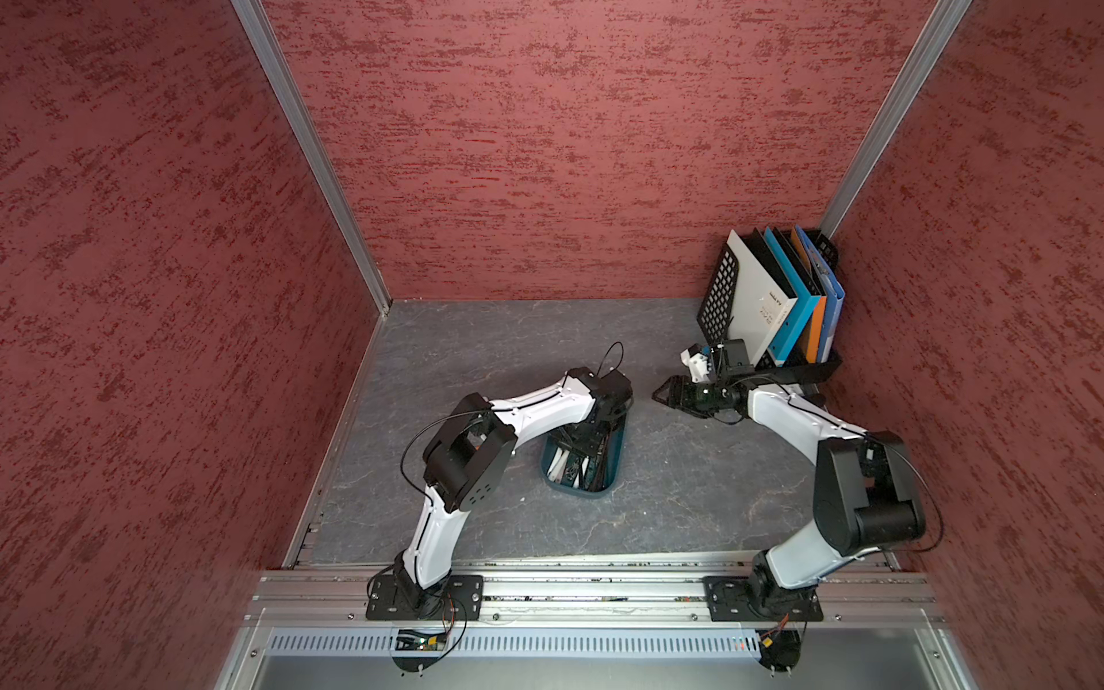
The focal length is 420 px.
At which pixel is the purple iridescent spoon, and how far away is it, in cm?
(612, 422), 93.6 cm
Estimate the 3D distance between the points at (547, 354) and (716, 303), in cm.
45.8
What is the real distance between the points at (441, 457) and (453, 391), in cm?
50.7
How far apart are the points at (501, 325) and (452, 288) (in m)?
0.20
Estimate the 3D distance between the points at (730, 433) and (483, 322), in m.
0.71
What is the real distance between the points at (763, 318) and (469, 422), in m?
0.67
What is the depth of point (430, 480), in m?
0.56
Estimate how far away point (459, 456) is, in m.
0.54
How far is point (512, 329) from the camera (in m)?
1.17
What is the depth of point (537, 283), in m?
1.22
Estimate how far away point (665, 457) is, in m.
0.94
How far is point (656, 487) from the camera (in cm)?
89.1
